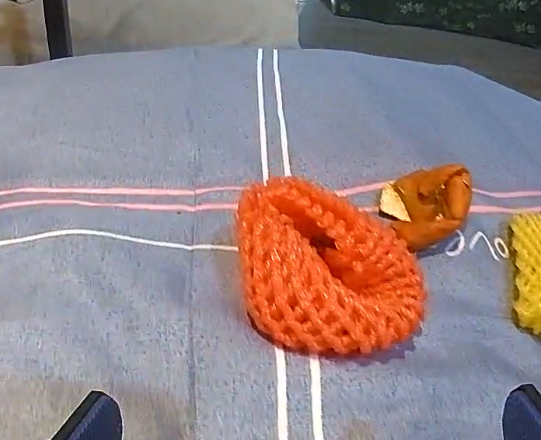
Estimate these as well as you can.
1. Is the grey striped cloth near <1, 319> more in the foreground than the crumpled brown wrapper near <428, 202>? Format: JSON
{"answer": true}
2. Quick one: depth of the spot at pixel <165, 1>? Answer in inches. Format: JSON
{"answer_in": 42.4}
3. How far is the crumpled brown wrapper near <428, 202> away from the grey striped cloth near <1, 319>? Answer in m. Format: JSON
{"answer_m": 0.227}
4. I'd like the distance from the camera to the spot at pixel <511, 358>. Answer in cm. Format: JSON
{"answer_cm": 19.8}
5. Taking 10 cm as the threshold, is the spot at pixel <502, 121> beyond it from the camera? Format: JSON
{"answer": true}
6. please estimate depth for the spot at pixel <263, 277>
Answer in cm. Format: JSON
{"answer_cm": 19.1}
